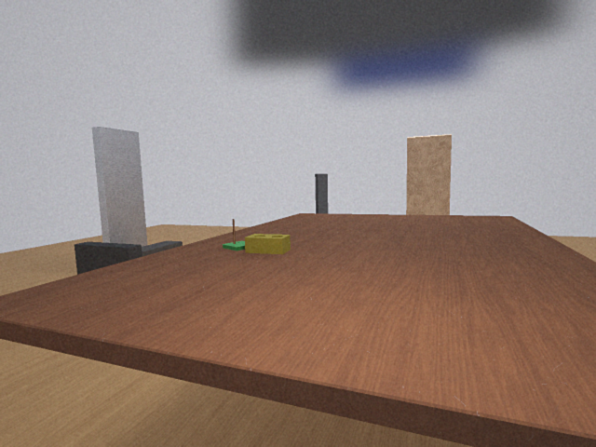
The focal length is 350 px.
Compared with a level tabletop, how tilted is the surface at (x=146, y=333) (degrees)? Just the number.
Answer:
0
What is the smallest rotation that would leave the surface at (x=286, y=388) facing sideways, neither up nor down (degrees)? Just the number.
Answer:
0
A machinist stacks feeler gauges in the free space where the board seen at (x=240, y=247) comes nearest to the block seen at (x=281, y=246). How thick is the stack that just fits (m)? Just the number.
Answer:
0.010
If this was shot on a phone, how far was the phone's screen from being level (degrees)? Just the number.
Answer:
83
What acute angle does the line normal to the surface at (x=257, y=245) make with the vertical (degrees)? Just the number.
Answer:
90
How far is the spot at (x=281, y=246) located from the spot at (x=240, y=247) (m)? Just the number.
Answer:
0.130
